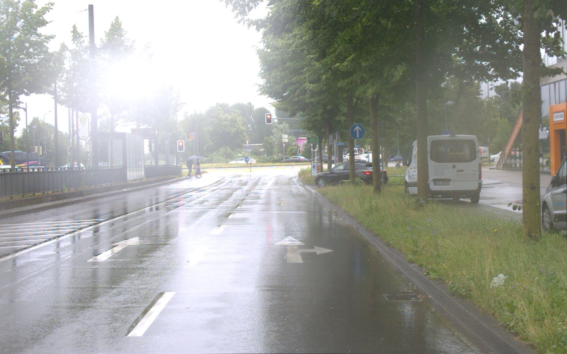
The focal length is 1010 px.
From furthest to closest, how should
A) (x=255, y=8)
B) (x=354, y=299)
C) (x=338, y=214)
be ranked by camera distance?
1. (x=354, y=299)
2. (x=338, y=214)
3. (x=255, y=8)

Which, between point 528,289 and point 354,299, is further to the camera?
point 354,299

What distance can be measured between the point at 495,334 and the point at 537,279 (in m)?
1.27

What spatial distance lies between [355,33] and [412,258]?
946cm

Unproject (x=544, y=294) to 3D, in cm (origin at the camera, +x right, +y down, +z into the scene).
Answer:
(232, 106, 896)

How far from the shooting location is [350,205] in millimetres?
31679

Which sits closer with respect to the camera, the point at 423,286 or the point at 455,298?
the point at 455,298

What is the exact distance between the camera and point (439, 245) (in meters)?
14.5

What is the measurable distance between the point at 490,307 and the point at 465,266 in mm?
2021

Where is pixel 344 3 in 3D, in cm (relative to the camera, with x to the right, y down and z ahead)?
(126, -338, 2028)

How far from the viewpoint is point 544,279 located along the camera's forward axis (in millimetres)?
9755

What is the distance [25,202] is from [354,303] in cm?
1350

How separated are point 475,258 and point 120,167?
139 ft

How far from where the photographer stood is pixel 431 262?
42.5 feet

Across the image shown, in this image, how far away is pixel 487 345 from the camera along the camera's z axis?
8636mm

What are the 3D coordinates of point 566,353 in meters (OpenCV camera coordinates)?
(1.95, 1.23, 6.94)

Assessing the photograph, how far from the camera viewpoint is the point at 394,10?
77.4ft

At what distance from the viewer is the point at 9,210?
28757 mm

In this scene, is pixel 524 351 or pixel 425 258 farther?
pixel 425 258

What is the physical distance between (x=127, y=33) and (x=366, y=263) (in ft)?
69.7

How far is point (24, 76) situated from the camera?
32.8 m

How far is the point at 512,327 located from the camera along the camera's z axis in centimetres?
844

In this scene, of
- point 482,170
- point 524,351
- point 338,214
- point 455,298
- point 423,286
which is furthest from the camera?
point 482,170
